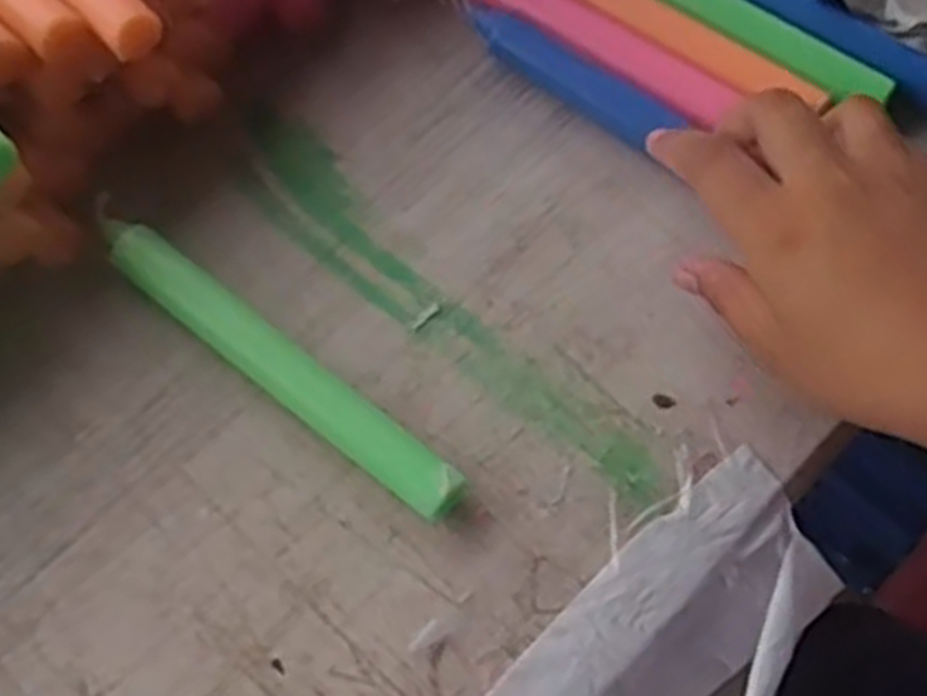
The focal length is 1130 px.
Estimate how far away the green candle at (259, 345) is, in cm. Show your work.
Edges: (98, 220), (454, 506)
Real size ~ 16.2 cm
Size in the image = sqrt((454 - 98)**2 + (506 - 220)**2) = 457 px
Distance from the camera = focal length * real size / size in the image = 1130 * 16.2 / 457 = 40.1 cm
